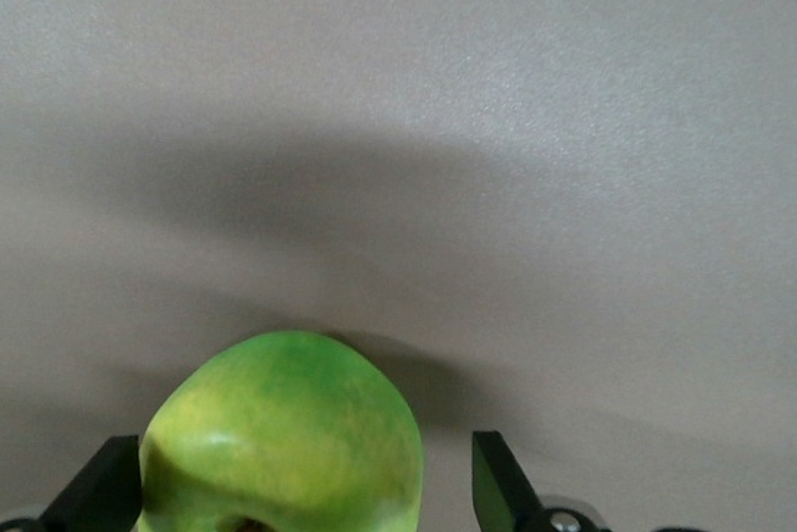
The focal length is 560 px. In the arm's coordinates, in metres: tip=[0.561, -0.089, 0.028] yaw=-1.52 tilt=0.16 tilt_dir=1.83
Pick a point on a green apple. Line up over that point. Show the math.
Green apple: at (281, 453)
Spot straight below the gripper: (308, 443)
Error right in the image ≈ 0.000 m
Error up in the image ≈ 0.013 m
Image right, in the arm's axes = (cos(yaw), sin(yaw)) = (cos(-1.52), sin(-1.52)) = (0.051, -0.999)
Image up, in the arm's axes = (-sin(yaw), cos(yaw)) = (0.999, 0.051)
Move = error right × image right + error up × image up = 0.000 × (0.051, -0.999) + 0.013 × (0.999, 0.051) = (0.013, 0.001) m
New position = tip + move = (0.561, -0.089) + (0.013, 0.001) = (0.574, -0.088) m
Distance to move = √(0.013² + 0.001²) = 0.013 m
Lined up before moving (within 0.02 m)? 0.013 < 0.02, so yes
